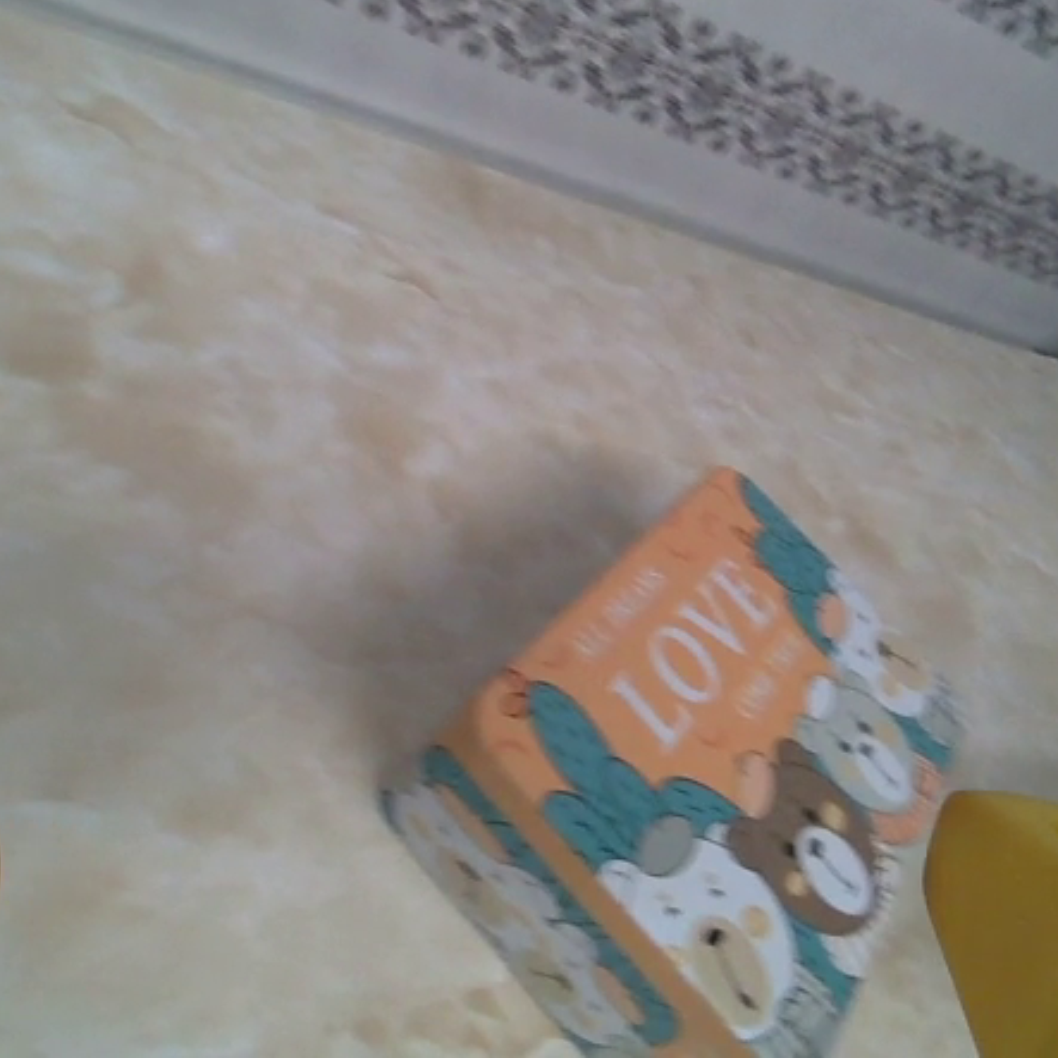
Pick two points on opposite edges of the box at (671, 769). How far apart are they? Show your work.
Actual size ≈ 12.7 cm
Opposite edges: (545, 635), (863, 973)
Size in pixels = √((863 − 545)² + (973 − 635)²) = 464 px
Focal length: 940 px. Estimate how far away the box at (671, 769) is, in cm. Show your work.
Depth = focal length × actual size / size in pixels = 940 × 12.7 / 464 = 25.7 cm
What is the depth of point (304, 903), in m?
0.274
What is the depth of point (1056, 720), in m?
0.491
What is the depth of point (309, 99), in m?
0.525
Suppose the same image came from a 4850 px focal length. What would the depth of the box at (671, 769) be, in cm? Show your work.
Depth = focal length × actual size / size in pixels = 4850 × 12.7 / 464 = 132.7 cm
